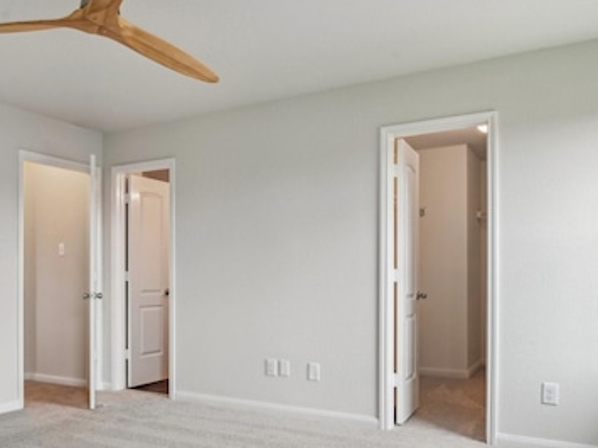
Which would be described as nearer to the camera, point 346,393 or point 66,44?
point 66,44

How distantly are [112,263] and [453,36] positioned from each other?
3.46 metres

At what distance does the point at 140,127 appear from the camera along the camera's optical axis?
5240mm

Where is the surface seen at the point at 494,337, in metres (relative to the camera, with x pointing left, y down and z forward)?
(-1.21, 0.72, 3.81)

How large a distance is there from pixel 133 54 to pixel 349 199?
1816 millimetres

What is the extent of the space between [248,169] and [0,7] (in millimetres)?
2297

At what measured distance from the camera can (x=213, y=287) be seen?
481cm

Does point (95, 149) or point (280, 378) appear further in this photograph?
point (95, 149)

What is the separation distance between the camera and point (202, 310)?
4833 mm

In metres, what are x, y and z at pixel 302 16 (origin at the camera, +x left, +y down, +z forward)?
(0.00, -1.09, 3.18)

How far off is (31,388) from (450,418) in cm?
372

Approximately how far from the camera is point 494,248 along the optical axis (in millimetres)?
3858

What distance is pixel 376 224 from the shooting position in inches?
168

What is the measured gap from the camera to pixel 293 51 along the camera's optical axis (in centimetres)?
367

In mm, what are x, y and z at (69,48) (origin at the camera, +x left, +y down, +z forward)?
(1371, -1052, 3378)

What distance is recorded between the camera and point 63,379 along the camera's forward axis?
5364mm

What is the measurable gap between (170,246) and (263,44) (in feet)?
7.02

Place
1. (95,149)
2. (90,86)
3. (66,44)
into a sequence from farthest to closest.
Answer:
(95,149) → (90,86) → (66,44)

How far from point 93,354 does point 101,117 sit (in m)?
2.02

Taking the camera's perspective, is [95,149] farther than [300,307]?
Yes

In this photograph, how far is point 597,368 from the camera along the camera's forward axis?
3.60m

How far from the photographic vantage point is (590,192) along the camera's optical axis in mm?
3683

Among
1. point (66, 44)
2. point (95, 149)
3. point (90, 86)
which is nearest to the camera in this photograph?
point (66, 44)
